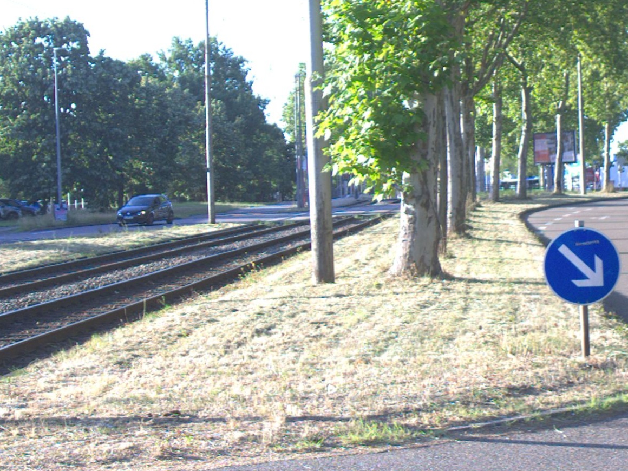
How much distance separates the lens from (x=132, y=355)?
652 inches

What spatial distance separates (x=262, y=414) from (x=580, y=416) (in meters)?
2.03

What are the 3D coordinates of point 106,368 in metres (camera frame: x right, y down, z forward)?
(-1.77, 1.13, 15.86)

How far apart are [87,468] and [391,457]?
5.61 feet

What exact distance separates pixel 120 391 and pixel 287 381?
126 cm

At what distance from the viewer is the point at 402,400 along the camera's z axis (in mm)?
12236

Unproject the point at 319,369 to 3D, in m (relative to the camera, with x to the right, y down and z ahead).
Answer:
(0.04, 1.08, 15.05)

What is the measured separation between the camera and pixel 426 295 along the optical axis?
22687mm

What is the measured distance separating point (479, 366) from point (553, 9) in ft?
218

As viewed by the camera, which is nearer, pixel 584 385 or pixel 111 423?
pixel 111 423

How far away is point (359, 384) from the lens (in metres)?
13.5

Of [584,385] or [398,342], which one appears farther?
[398,342]

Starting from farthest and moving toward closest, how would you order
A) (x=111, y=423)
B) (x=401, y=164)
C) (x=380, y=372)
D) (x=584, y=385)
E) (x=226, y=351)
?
(x=401, y=164) > (x=226, y=351) > (x=380, y=372) > (x=584, y=385) > (x=111, y=423)

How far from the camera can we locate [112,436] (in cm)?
1120

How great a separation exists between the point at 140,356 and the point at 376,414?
18.3ft

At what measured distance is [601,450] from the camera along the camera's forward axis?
1068cm

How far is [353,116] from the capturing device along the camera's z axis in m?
24.9

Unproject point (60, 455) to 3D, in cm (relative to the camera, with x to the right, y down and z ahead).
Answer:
(-143, 123, 1047)

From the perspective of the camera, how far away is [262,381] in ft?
46.1

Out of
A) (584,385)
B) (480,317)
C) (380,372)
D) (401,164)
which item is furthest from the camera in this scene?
(401,164)

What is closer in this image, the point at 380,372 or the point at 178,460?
the point at 178,460

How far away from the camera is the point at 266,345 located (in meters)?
17.5

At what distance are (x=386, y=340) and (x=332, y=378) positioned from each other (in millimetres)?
3327
